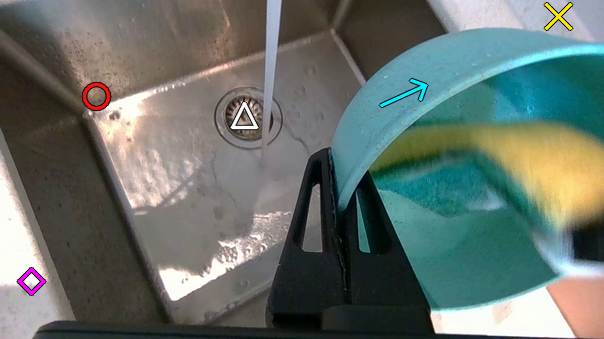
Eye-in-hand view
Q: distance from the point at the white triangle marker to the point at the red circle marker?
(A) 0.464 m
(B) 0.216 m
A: B
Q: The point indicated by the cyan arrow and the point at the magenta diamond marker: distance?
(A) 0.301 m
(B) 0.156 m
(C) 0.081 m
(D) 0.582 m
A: A
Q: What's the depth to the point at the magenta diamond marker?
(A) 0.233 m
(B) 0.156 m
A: A
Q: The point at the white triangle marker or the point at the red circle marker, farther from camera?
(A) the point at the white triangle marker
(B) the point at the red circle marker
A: A
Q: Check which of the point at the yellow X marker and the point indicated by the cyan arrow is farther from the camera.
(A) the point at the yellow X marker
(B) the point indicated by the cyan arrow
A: A
